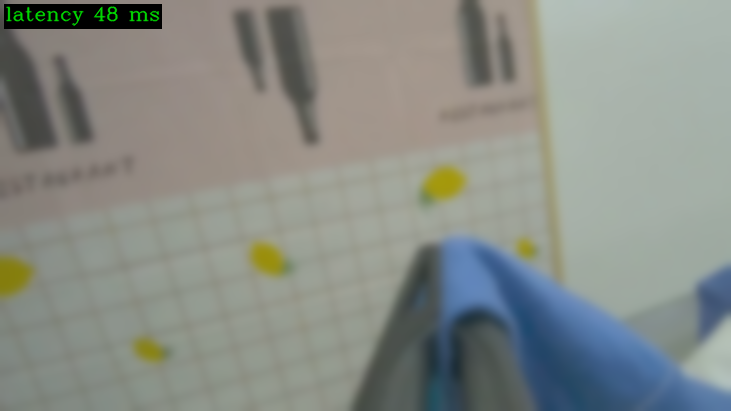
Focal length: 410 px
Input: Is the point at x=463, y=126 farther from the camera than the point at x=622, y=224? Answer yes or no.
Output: no
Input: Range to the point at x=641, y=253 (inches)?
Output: 37.3 inches or so.
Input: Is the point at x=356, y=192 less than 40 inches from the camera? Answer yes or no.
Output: yes
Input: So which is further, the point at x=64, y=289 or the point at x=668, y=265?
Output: The point at x=668, y=265 sits farther back.
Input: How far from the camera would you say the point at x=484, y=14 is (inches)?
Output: It's about 24.5 inches away.
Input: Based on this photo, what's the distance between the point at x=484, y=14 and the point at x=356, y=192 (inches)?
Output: My estimate is 13.2 inches.
